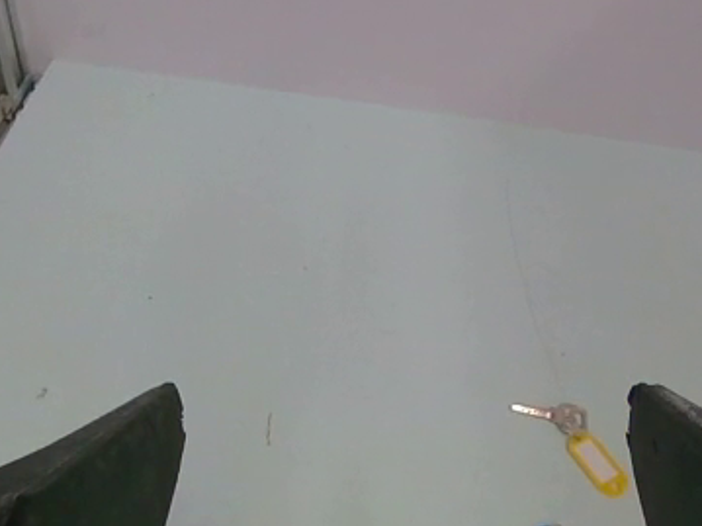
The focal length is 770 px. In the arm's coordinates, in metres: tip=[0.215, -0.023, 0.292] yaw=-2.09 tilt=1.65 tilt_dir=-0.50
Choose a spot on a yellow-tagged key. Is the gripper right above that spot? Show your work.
Yellow-tagged key: at (589, 452)
Going straight down, the gripper lands: below the image
Error right in the image ≈ 0.165 m
Error up in the image ≈ 0.195 m
Image right, in the arm's axes = (cos(yaw), sin(yaw)) = (cos(-2.09), sin(-2.09)) = (-0.496, -0.868)
Image up, in the arm's axes = (-sin(yaw), cos(yaw)) = (0.868, -0.496)
Move = error right × image right + error up × image up = 0.165 × (-0.496, -0.868) + 0.195 × (0.868, -0.496) = (0.087, -0.240) m
New position = tip + move = (0.215, -0.023) + (0.087, -0.240) = (0.302, -0.263) m
Length of the move = √(0.087² + (-0.240)²) = 0.255 m
Lined up (within 0.02 m)? 0.255 ≥ 0.02, so no
